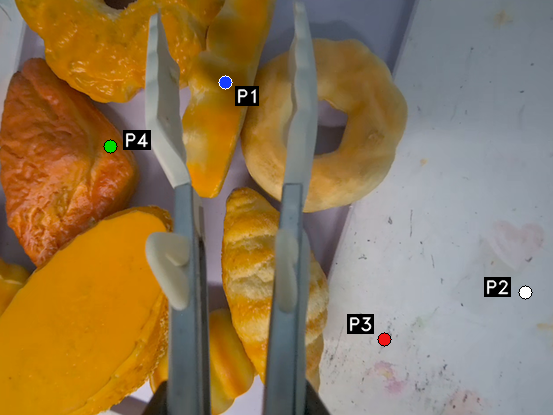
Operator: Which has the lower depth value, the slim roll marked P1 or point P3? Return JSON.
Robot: {"value": "slim roll marked P1"}
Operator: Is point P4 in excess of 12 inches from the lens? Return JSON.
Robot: {"value": false}
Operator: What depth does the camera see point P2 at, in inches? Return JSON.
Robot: {"value_in": 9.8}
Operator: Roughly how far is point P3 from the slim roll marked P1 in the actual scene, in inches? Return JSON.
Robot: {"value_in": 8.3}
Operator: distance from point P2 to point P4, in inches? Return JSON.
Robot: {"value_in": 12.6}
